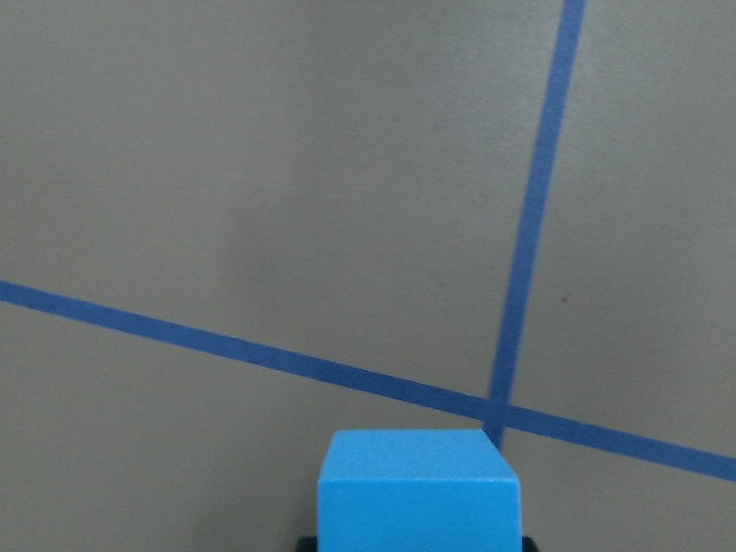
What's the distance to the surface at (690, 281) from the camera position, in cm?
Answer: 23.9 cm.
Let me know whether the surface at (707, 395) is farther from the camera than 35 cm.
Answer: Nope.
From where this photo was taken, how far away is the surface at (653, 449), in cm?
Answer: 23.4 cm.
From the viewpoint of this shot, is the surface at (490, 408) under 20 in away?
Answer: Yep.
